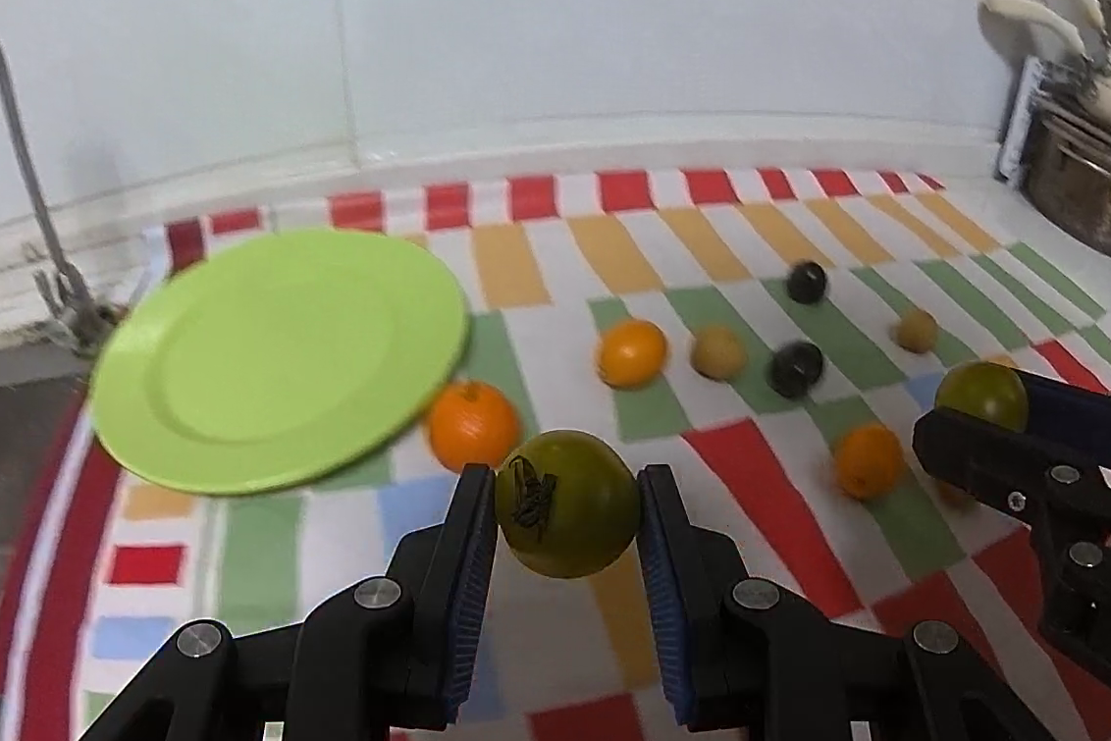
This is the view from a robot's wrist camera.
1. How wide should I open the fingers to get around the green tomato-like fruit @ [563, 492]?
About 27 millimetres
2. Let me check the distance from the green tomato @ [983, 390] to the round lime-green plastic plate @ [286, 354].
About 317 millimetres
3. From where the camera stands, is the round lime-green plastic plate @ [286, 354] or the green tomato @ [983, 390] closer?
The green tomato
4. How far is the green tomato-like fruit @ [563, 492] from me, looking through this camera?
About 108 millimetres
